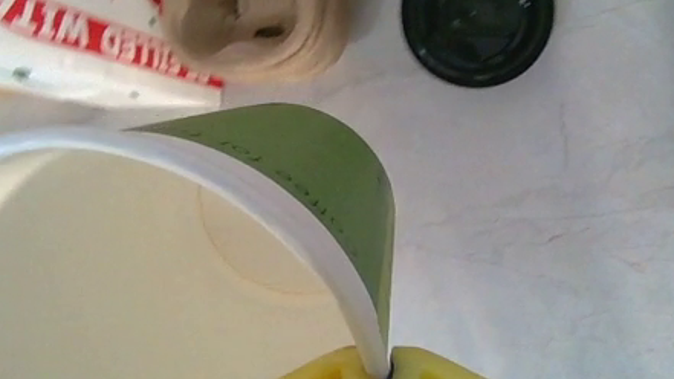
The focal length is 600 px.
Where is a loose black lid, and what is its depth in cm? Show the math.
Position in the image: (476, 8)
Edges: (401, 9), (554, 9)
Apparent size = 554 - 401 = 153 px
Real size ~ 8.9 cm
Distance from the camera = focal length * real size / apparent size = 600 * 8.9 / 153 = 34.9 cm
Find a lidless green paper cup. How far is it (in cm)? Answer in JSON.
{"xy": [295, 168], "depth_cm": 9.2}
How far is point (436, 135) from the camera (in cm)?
41.2
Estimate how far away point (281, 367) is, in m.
0.146
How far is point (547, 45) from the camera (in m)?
0.393
